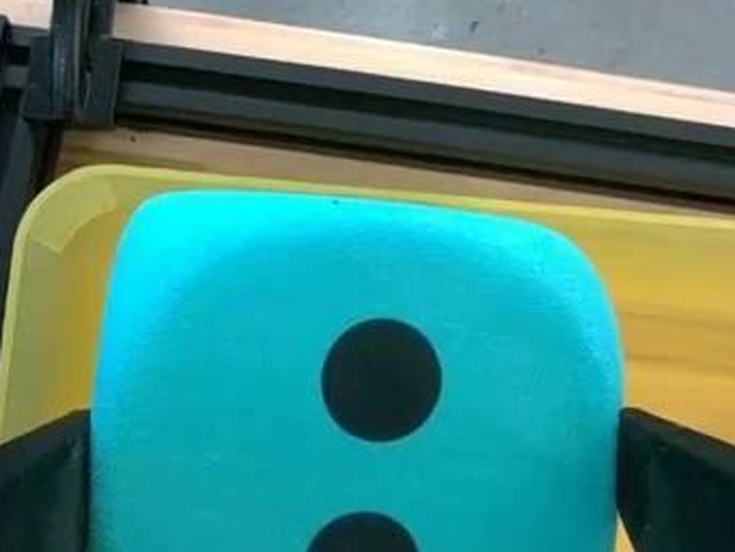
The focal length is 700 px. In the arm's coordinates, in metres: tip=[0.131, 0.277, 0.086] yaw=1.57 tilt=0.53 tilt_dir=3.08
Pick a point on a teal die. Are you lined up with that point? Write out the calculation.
Teal die: at (354, 466)
Going straight down, the gripper lands at: (359, 434)
Gap right in the image ≈ -0.002 m
Gap up in the image ≈ -0.005 m
Image right, in the arm's axes = (cos(yaw), sin(yaw)) = (cos(1.57), sin(1.57)) = (0.001, 1.000)
Image up, in the arm's axes = (-sin(yaw), cos(yaw)) = (-1.000, 0.001)
Move = gap right * image right + gap up * image up = -0.002 * (0.001, 1.000) + (-0.005) * (-1.000, 0.001) = (0.005, -0.002) m
Target = tip + move = (0.131, 0.277) + (0.005, -0.002) = (0.136, 0.275) m
Length of the move = sqrt(0.005^2 + (-0.002)^2) = 0.005 m
Lined up (within 0.02 m)? 0.005 < 0.02, so yes
